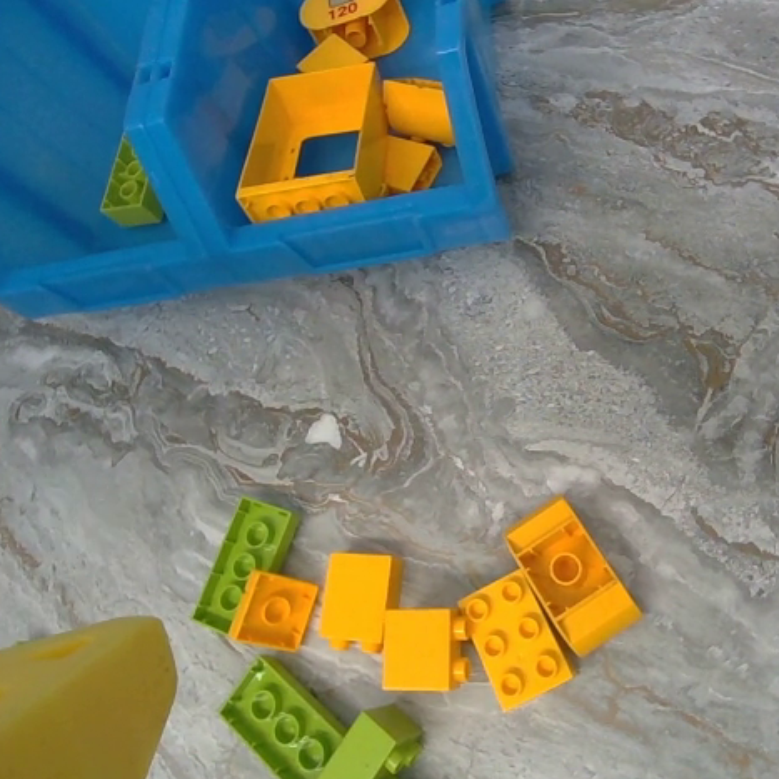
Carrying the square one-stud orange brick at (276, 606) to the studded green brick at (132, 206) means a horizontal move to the left in the frame.
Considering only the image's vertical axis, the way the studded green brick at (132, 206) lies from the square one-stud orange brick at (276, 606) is up.
